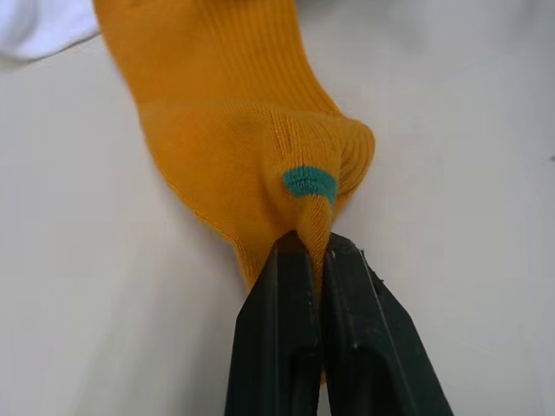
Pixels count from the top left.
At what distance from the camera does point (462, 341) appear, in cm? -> 9.5 centimeters.
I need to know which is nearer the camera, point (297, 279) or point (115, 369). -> Point (297, 279).
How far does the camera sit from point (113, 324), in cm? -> 10.9 centimeters.
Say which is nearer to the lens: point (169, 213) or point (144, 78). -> Point (169, 213).
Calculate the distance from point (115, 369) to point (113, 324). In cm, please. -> 1.4 centimeters.
